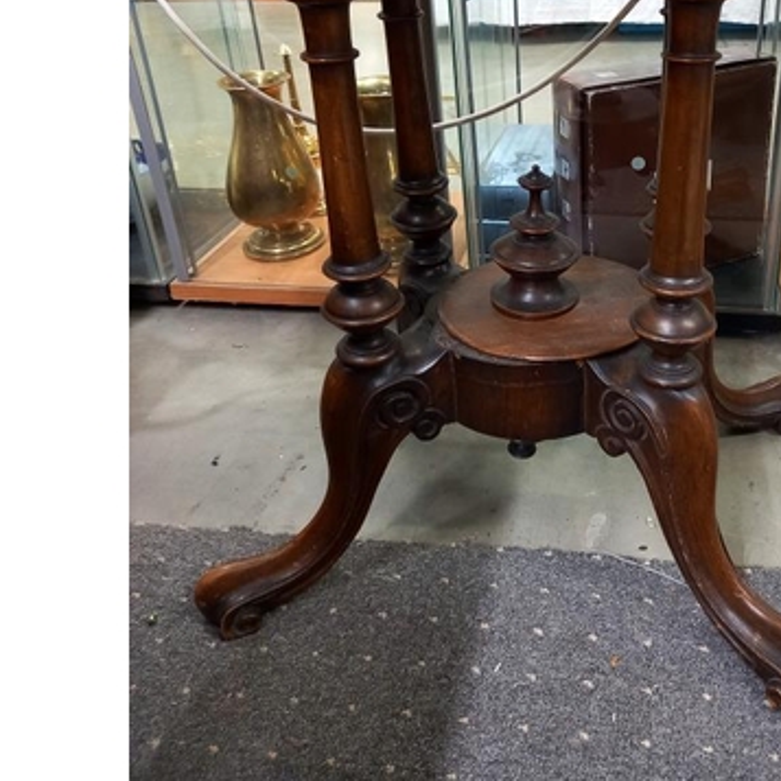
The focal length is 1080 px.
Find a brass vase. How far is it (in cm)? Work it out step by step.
Position in the image: (270, 171)
Endpoints: (250, 71), (287, 259)
Span in pixels = sqrt((287 - 250)**2 + (259 - 71)**2) = 192 px
Physical span ~ 26.8 cm
Depth = focal length * physical span / span in pixels = 1080 * 26.8 / 192 = 150.8 cm
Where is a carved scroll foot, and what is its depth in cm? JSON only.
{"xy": [696, 532], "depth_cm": 95.1}
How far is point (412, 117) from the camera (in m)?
1.10
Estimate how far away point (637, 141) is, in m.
1.35
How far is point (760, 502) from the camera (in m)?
1.15
